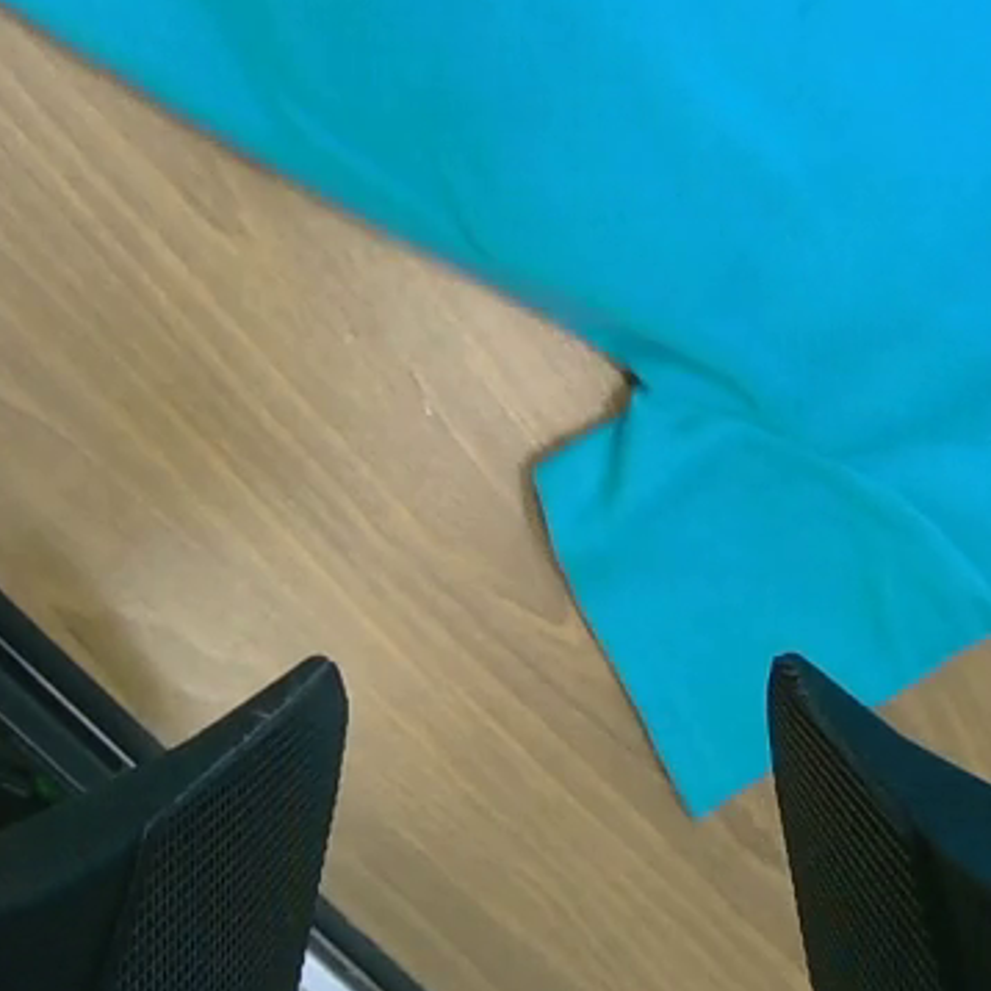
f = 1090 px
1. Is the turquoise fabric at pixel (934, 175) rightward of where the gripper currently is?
yes
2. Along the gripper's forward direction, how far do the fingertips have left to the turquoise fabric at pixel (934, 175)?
240mm
